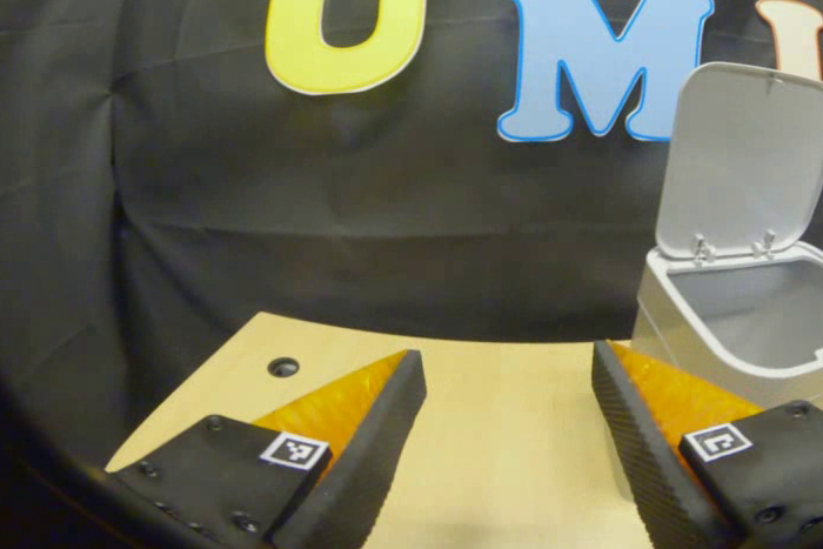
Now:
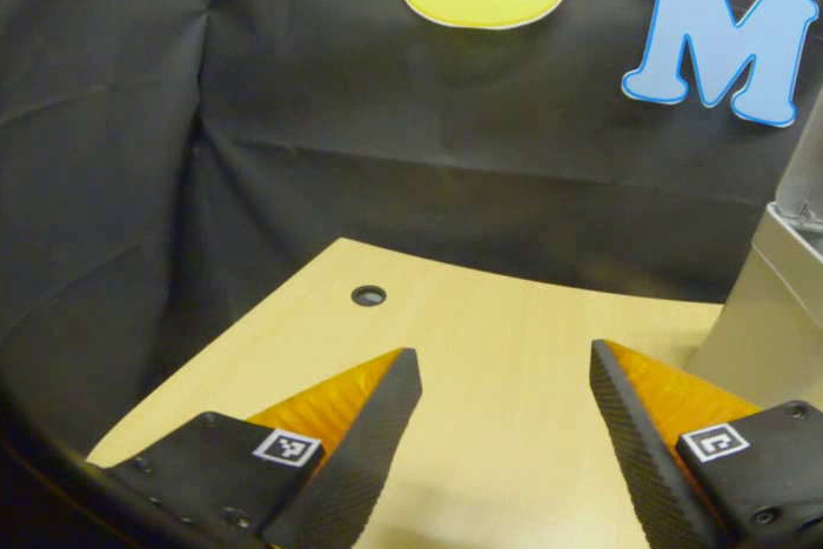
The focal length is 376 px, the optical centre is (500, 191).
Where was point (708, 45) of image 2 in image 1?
[587, 67]
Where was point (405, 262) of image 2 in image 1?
[319, 331]
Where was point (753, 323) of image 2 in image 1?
hidden
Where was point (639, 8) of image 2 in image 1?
[506, 41]
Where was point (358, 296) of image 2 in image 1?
[274, 368]
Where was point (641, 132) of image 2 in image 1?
[532, 174]
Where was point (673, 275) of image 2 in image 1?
[597, 316]
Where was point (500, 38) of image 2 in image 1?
[367, 97]
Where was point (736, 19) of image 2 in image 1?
[616, 32]
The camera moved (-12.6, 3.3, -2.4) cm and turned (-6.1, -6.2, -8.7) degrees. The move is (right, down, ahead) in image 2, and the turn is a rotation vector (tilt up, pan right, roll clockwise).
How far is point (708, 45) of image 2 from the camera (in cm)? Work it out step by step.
In image 1: (587, 67)
Lens distortion: too large to triangulate
Depth ≈ 54.0 cm
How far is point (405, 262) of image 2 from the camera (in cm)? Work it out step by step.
In image 1: (319, 331)
Lens distortion: too large to triangulate
Depth ≈ 67.7 cm
